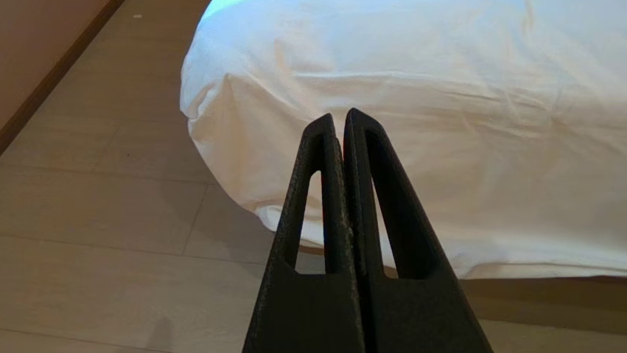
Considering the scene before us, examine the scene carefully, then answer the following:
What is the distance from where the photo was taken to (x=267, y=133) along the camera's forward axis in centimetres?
55.7

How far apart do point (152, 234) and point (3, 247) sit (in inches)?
12.63

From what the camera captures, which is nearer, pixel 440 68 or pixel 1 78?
pixel 440 68

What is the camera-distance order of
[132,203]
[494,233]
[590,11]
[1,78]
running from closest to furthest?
[590,11] → [494,233] → [132,203] → [1,78]

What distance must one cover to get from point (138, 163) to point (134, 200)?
114 millimetres

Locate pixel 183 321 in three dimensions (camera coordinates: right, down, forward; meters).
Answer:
(-0.241, 0.269, 0.900)

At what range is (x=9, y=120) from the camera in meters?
1.207

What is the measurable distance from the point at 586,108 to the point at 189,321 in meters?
0.736

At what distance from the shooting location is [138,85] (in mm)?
1335

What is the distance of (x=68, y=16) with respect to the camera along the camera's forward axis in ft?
4.648

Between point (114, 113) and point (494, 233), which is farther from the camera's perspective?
point (114, 113)

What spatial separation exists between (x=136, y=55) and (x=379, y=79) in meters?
1.127

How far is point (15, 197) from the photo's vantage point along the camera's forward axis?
109.2cm

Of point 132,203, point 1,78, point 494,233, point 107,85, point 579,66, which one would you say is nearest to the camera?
point 579,66

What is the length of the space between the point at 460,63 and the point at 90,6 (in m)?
1.419

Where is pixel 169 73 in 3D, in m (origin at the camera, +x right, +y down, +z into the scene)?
(-0.418, -0.302, 1.364)

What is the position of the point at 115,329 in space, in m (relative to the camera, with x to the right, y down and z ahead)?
(-0.368, 0.284, 0.893)

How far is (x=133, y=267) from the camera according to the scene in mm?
973

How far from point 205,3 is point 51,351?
1.192 m

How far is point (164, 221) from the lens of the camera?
1.044 metres

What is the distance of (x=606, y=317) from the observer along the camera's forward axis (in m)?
0.849

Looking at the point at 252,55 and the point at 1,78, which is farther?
the point at 1,78

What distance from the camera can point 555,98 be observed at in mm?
486
